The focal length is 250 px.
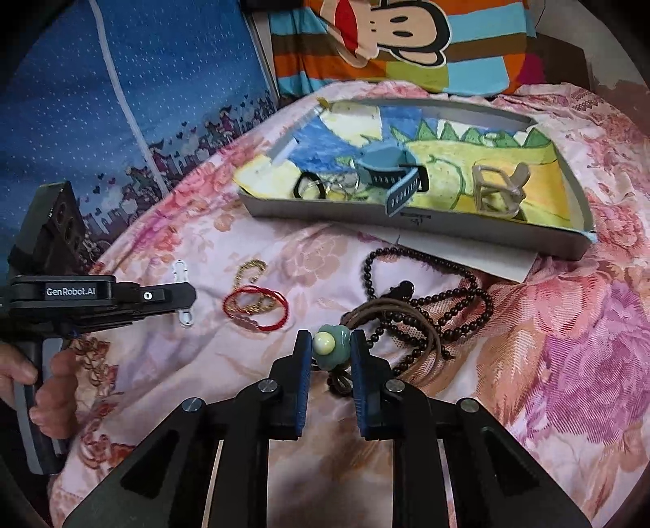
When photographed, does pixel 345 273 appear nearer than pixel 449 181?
Yes

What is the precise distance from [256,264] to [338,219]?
0.082 m

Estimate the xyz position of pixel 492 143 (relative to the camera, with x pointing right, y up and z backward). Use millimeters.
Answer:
(216, 170, -238)

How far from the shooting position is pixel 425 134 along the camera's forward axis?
0.913 ft

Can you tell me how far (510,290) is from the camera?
13.7 cm

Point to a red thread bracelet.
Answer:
(255, 308)

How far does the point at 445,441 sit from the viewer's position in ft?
0.199

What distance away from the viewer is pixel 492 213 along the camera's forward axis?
172 millimetres

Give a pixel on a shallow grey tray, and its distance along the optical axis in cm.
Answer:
(406, 219), 18.3 cm

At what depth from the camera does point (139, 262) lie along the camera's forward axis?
255mm

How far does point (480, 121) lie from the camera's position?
10.26 inches

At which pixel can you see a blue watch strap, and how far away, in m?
[389,174], 0.186 m

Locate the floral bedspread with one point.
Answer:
(569, 345)

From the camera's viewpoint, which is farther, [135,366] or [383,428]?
[135,366]

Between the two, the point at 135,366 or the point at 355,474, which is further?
the point at 135,366

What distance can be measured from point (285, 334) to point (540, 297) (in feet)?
0.561

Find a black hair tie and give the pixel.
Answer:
[310,187]

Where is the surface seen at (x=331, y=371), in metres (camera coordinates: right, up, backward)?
(0.003, -0.053, -0.130)

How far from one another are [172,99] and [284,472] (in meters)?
1.094

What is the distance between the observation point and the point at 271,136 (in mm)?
390

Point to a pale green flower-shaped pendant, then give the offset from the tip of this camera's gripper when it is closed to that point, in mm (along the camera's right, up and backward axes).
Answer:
(328, 345), offset (0, 3, 15)

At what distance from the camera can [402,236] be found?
7.78 inches

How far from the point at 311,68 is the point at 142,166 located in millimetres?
973
